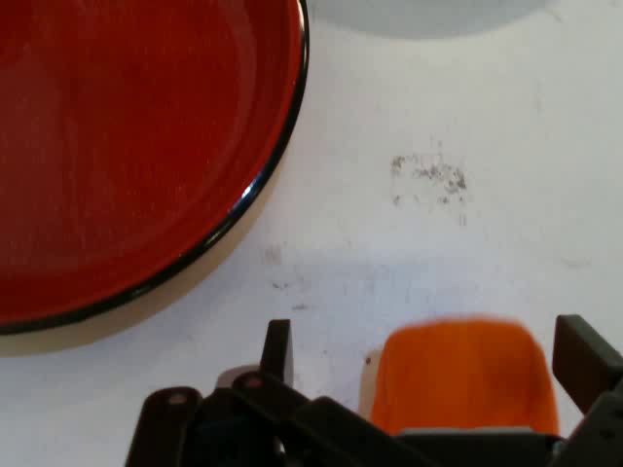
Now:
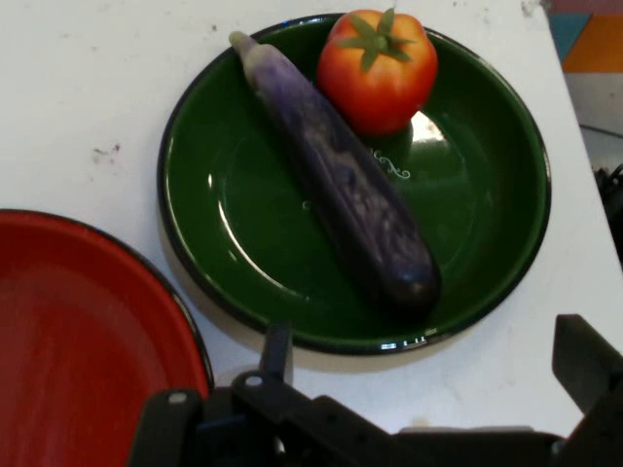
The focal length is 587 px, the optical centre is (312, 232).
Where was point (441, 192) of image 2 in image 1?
out of view
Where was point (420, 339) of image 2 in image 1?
out of view
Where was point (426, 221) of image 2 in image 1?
out of view
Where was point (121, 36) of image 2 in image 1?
out of view
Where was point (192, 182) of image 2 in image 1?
out of view
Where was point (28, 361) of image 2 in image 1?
out of view
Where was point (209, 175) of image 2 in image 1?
out of view
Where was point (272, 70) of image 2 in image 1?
out of view
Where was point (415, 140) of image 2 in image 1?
out of view
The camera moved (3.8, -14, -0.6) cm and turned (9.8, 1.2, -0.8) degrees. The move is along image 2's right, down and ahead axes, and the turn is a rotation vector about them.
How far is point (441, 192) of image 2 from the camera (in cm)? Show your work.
Same point in image 1: out of view, so can't triangulate
Estimated depth ≈ 36.8 cm
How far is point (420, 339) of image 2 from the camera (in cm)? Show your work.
Same point in image 1: out of view, so can't triangulate
Estimated depth ≈ 29.8 cm
